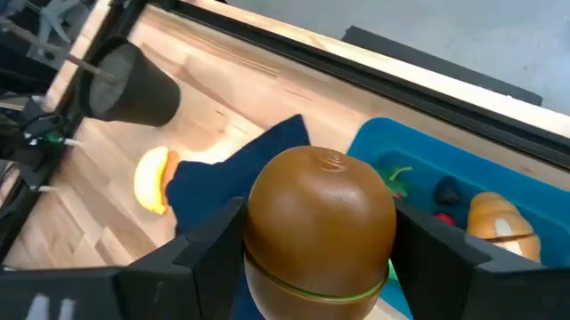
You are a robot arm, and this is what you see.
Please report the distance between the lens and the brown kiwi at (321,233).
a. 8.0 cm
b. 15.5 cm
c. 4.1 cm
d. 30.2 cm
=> a. 8.0 cm
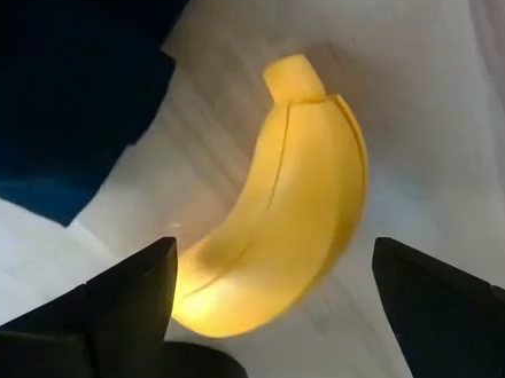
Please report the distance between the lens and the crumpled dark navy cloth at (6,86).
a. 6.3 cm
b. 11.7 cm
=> a. 6.3 cm
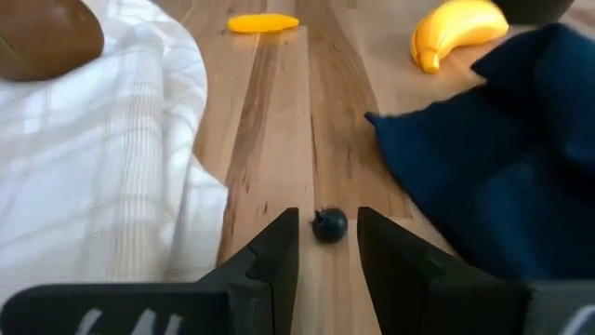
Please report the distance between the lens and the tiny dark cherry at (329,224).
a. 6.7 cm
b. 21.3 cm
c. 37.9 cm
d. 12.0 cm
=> d. 12.0 cm
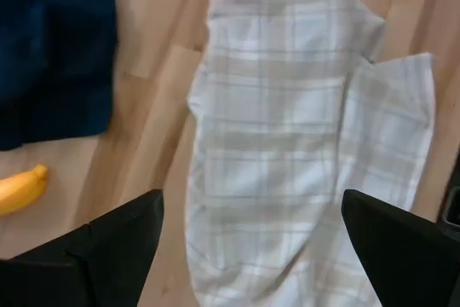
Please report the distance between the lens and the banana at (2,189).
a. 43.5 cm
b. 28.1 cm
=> b. 28.1 cm
